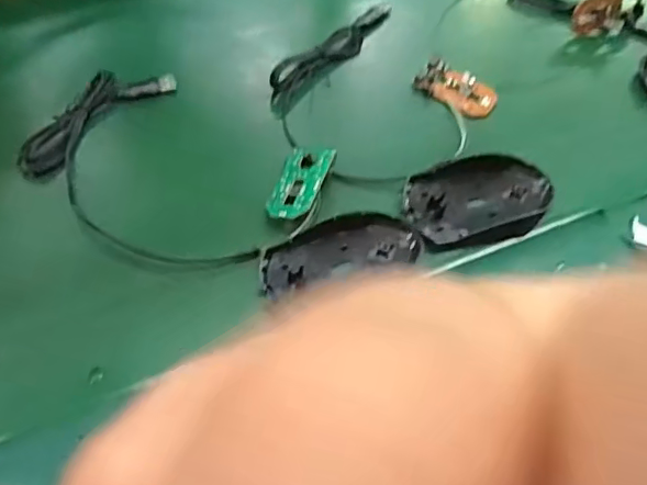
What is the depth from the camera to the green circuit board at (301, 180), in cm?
44.6
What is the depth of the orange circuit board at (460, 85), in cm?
51.7
